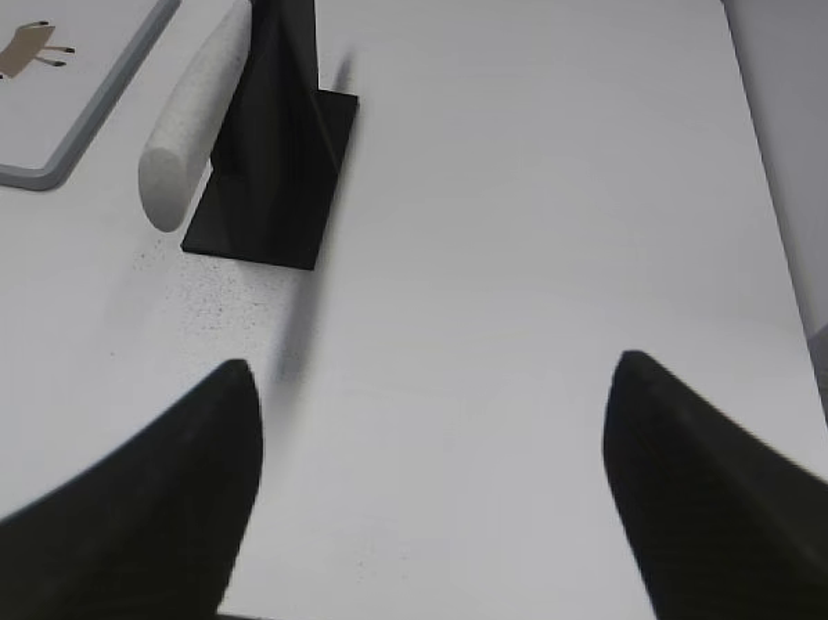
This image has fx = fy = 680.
**Whether the white handle is to the gripper's right. Write 1 for yes and 0 for no.**
0

**Depth reading at the white handle, in cm? Digits only.**
25.1

**How much do I need to move up or down, in my own frame, to center the gripper on the white handle, in cm?**
up 0.6

